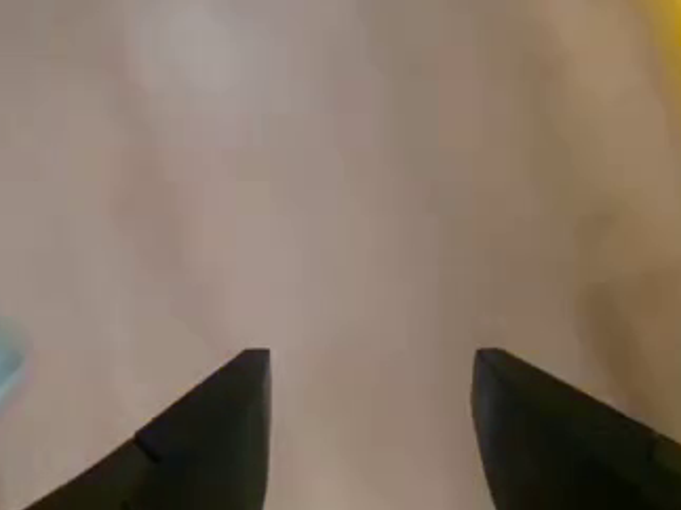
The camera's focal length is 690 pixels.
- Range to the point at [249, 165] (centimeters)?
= 21.0
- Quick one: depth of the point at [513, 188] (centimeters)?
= 20.4
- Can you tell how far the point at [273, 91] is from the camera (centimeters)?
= 21.3
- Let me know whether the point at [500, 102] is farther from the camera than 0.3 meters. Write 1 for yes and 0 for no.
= 0
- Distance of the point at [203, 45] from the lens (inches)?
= 8.5
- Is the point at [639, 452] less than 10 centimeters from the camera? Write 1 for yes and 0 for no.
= 1
